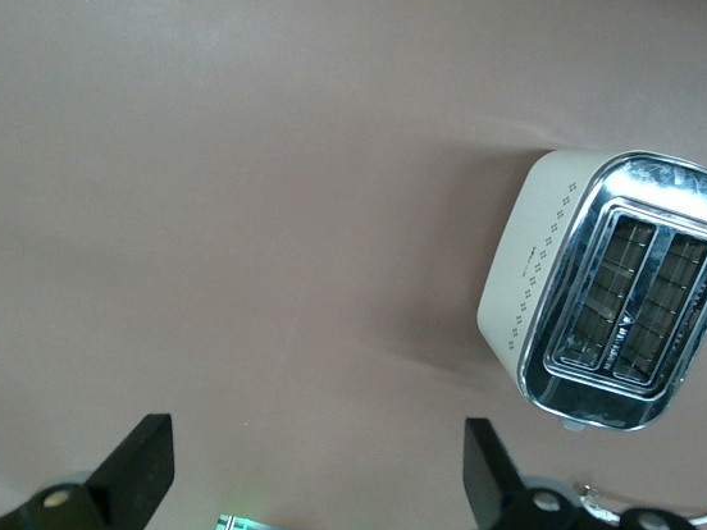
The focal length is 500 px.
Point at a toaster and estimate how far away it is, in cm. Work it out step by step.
Location: (621, 246)
Edge pixels: (548, 410), (661, 155)
Apparent span = sqrt((661 - 548)**2 + (410 - 155)**2) = 279 px
Real span ~ 24.3 cm
Distance from the camera = focal length * real span / apparent span = 500 * 24.3 / 279 = 43.5 cm
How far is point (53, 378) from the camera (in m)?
0.630
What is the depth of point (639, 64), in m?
0.561
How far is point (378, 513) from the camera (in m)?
0.674
